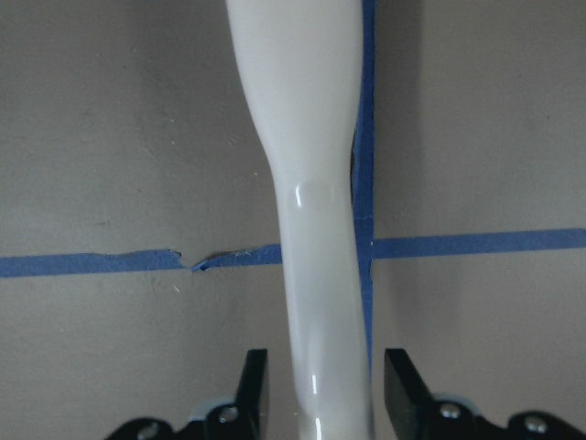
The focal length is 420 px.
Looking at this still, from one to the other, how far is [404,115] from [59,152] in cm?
14.6

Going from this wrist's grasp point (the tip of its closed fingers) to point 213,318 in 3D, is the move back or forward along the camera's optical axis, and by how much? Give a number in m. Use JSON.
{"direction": "forward", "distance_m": 0.044}

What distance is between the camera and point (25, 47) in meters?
0.166

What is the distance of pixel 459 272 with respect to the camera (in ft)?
0.658

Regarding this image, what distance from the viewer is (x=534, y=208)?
192mm

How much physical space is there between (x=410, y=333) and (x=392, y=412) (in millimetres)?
95

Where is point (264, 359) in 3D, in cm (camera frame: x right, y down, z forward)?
(-1.1, 4.6, 13.6)

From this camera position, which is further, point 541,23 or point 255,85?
point 541,23

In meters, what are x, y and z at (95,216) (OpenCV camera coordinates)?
(-0.090, 0.000, 0.187)

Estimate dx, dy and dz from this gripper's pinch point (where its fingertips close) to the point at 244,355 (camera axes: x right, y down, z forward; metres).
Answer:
(-0.038, 0.009, 0.051)

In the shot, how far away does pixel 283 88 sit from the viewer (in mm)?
118

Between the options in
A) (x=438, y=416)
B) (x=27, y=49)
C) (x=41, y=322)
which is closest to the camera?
(x=438, y=416)

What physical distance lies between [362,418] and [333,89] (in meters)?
0.098

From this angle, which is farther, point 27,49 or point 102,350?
point 102,350

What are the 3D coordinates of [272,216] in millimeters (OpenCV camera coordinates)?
(-12, 0, 189)

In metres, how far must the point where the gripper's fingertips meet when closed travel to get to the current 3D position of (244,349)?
0.063

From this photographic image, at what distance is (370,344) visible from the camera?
0.690 feet

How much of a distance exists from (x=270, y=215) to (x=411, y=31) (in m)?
0.095

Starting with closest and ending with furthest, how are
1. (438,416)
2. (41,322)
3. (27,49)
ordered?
(438,416) < (27,49) < (41,322)

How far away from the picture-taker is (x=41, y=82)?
0.170 meters

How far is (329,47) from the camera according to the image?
0.391 feet

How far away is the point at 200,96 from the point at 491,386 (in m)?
0.203

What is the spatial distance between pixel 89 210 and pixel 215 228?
56 millimetres

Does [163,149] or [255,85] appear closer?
[255,85]

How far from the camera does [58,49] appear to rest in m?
0.166

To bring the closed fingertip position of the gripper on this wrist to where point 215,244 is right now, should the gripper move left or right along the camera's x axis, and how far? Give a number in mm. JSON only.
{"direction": "left", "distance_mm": 48}

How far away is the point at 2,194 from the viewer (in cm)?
18.3
